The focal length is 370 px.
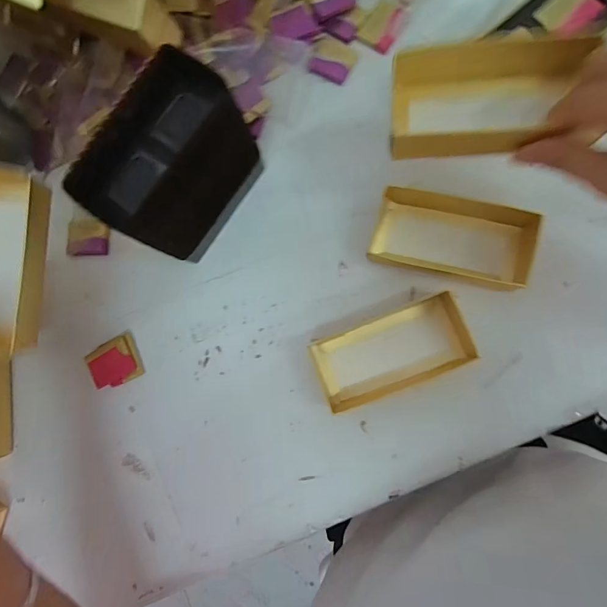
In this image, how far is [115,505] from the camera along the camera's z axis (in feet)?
1.06

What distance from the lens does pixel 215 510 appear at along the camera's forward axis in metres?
0.31

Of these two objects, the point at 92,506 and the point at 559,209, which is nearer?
the point at 559,209

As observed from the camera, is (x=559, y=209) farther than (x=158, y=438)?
No

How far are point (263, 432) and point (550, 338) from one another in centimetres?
23.9

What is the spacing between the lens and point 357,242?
0.31m

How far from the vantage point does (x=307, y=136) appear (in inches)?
12.75

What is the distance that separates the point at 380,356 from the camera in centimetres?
30.6

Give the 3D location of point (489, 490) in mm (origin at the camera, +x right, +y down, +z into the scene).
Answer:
(149, 151, 299)

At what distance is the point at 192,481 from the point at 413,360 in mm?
213

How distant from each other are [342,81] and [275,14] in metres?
0.09

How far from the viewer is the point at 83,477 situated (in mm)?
331

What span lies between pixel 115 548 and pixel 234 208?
31.5cm

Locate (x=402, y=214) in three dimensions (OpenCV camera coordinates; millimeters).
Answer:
(82, -74, 307)

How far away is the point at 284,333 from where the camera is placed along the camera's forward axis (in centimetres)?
31.4

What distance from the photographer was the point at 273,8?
329 millimetres

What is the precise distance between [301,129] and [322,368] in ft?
0.68

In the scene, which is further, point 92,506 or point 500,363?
point 92,506

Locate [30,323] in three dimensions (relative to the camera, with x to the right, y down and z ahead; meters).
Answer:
(-0.182, 0.013, 0.245)

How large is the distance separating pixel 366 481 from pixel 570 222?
25.5 cm

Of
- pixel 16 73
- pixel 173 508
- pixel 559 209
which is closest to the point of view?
pixel 559 209

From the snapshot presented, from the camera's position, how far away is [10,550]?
231mm

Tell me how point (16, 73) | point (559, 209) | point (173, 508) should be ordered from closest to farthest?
point (559, 209)
point (173, 508)
point (16, 73)
